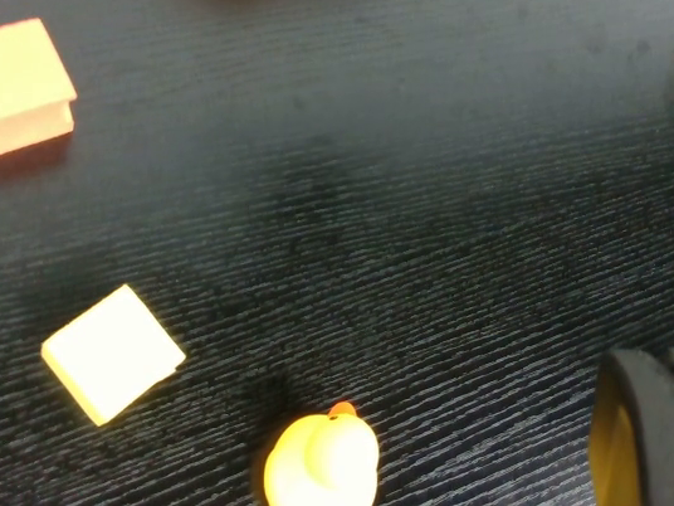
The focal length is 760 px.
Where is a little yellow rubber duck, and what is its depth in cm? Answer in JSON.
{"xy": [323, 458], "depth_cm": 29.5}
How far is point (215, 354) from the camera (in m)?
0.328
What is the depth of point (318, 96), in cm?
39.8
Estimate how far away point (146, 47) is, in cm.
37.0
